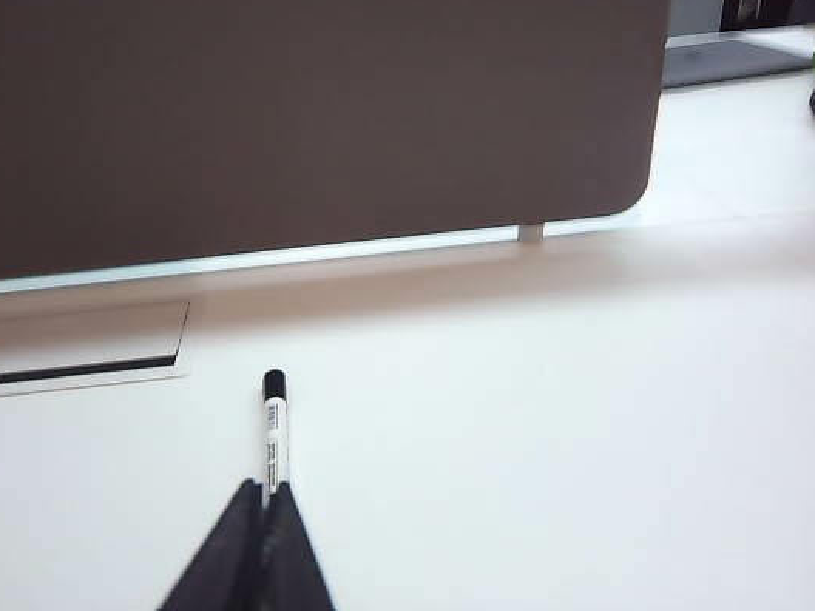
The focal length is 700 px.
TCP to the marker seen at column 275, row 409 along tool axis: 0.27 m
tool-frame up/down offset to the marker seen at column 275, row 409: 0.26 m down
